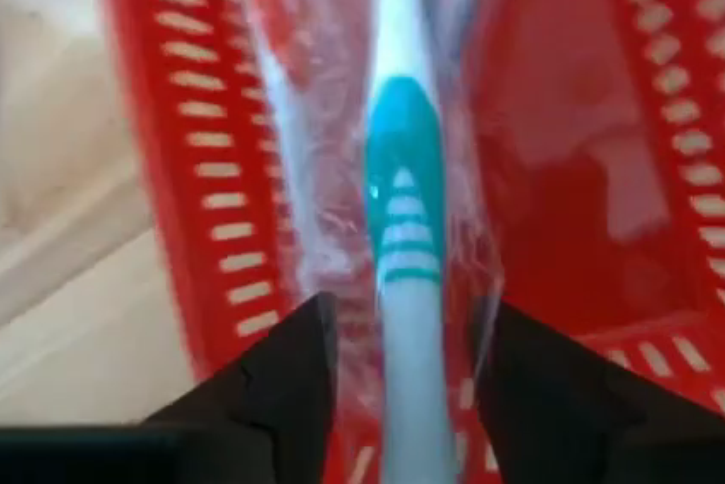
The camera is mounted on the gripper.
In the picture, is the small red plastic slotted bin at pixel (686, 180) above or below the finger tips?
The small red plastic slotted bin at pixel (686, 180) appears above the finger tips in the picture.
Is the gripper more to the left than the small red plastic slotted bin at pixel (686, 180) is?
Yes.
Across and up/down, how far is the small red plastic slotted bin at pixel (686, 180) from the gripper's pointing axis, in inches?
The gripper should go 2.6 in to the right and 0.9 in up.
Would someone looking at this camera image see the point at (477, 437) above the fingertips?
No.
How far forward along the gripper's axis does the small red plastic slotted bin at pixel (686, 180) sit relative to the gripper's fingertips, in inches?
Looks like 1.0 in.
